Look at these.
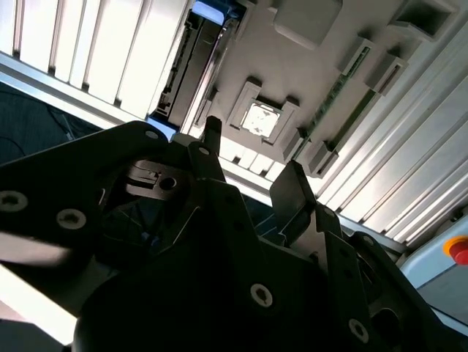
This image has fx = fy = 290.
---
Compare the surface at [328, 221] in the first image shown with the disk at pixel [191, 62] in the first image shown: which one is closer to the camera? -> The surface at [328, 221] in the first image shown
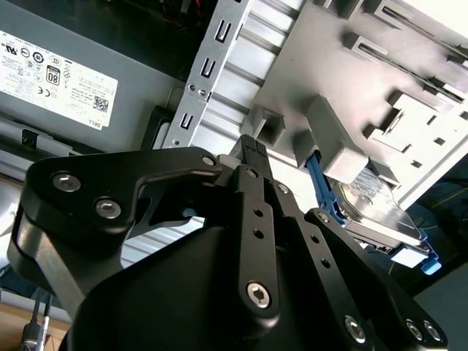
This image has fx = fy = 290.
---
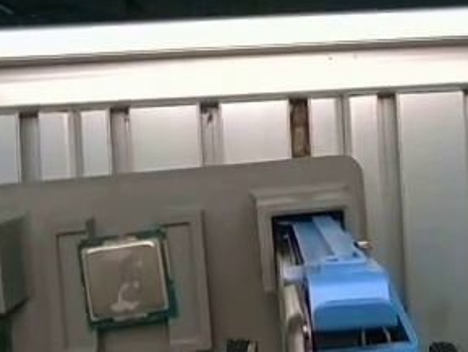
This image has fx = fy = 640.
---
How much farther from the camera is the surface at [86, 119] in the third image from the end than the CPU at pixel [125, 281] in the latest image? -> 3.3 in
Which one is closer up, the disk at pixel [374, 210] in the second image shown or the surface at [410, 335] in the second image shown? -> The surface at [410, 335] in the second image shown
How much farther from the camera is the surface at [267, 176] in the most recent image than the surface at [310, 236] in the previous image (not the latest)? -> 7.3 in
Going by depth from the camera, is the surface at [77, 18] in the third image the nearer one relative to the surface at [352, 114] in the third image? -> No
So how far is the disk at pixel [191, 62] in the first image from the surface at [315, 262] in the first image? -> 4.9 in
